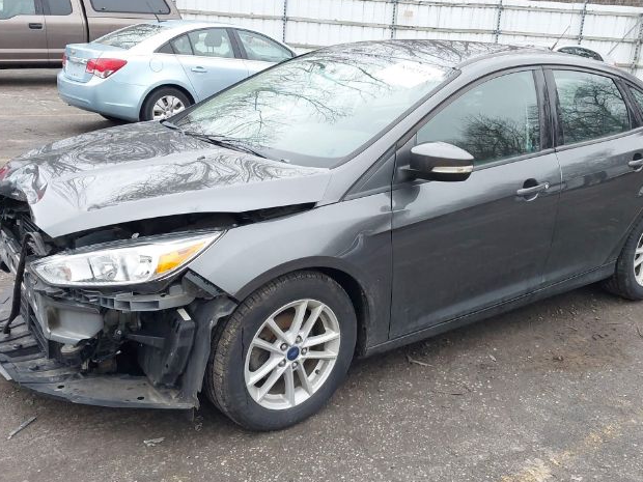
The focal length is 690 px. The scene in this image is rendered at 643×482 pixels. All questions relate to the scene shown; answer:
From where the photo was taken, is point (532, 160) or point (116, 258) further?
point (532, 160)

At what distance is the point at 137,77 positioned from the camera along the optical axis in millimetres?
8678

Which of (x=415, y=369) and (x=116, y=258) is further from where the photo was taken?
(x=415, y=369)

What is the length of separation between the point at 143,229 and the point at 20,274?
62 centimetres

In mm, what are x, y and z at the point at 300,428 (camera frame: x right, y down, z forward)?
(-94, 838, 3083)

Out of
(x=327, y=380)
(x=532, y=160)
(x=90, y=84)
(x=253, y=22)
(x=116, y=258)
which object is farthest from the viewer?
(x=253, y=22)

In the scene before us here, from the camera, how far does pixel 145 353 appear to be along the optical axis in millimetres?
2838

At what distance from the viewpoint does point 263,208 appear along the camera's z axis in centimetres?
284

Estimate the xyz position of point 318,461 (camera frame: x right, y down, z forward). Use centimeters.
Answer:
(-1, 92, 287)

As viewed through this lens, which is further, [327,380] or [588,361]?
[588,361]

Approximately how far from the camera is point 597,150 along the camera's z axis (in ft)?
13.2

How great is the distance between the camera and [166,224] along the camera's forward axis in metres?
2.80

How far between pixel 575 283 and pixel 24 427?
3092mm

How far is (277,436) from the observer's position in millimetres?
3012

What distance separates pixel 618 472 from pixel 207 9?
1679 centimetres

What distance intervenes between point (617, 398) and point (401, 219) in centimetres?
150

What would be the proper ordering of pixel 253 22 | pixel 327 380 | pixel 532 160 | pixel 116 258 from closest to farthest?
pixel 116 258
pixel 327 380
pixel 532 160
pixel 253 22

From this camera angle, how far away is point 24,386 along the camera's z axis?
2840mm

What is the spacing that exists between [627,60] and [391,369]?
1885 centimetres

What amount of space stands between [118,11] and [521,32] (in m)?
11.3

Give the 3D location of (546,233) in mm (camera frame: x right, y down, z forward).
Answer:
(1239, -40, 3758)

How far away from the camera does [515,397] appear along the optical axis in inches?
135

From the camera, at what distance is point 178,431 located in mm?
3011
